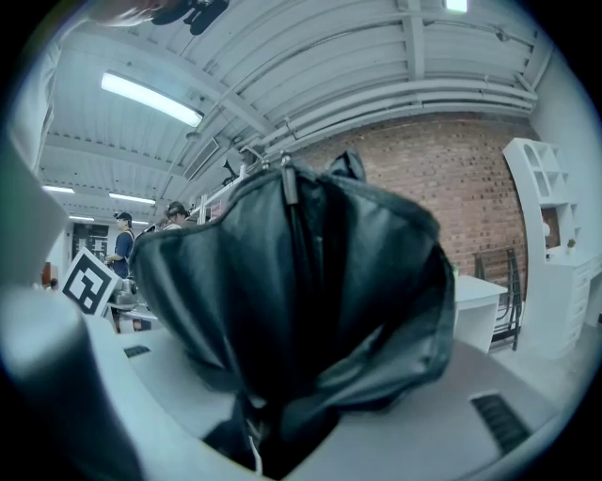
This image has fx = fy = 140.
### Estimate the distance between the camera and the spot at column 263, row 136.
Approx. 1.67 metres.

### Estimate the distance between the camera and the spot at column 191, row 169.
Approx. 1.98 metres.

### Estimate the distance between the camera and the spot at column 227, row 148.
Approx. 1.73 metres.

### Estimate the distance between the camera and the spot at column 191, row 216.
Approx. 2.04 metres.

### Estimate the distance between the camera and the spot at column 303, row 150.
Approx. 1.79 metres.

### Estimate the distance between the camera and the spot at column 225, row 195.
Approx. 1.54 metres.

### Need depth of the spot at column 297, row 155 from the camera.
Approx. 1.83 metres.

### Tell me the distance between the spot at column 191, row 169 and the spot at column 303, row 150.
Approx. 1.99 metres.

